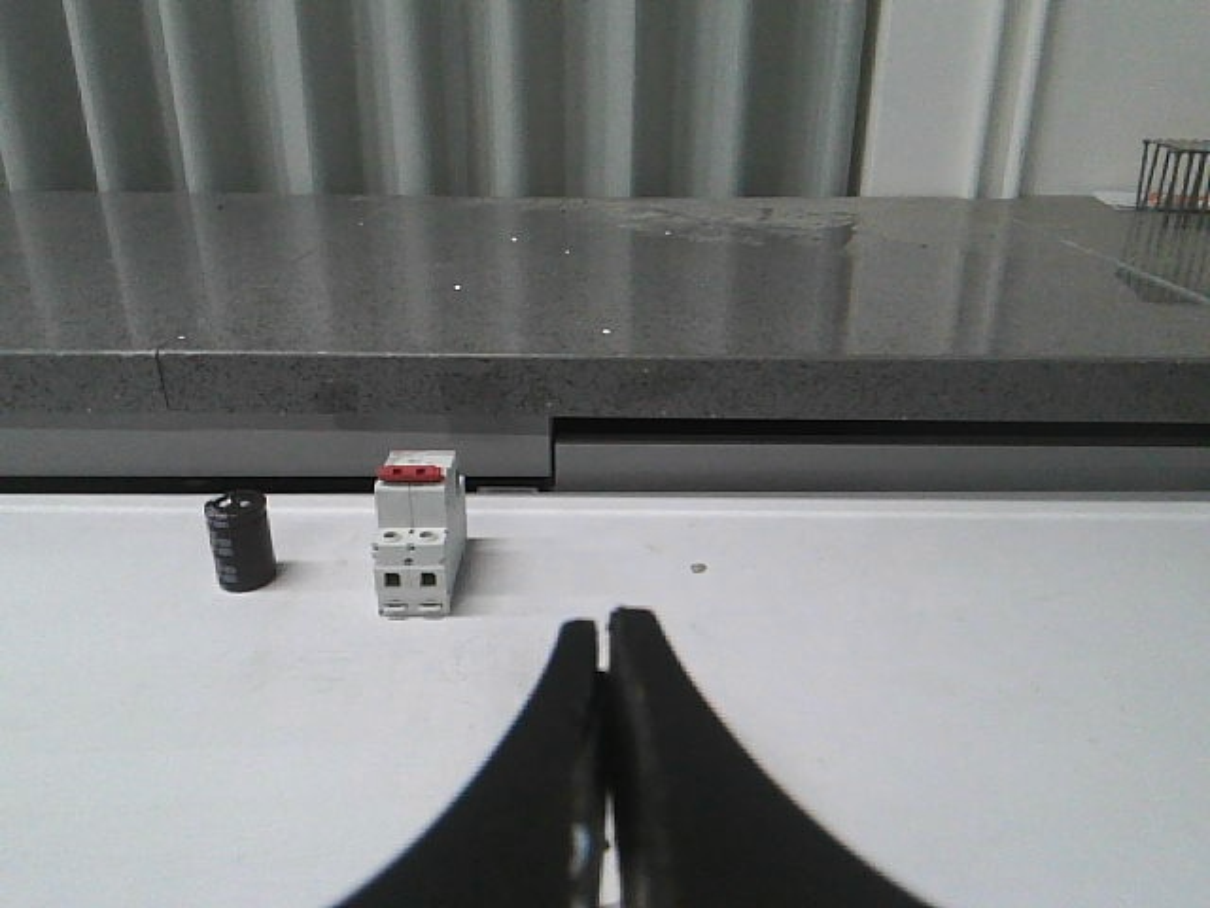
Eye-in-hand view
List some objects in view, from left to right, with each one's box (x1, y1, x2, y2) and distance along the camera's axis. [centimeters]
1. black cylinder: [204, 490, 276, 592]; 47.3 cm
2. black wire basket: [1136, 138, 1210, 212]; 95.3 cm

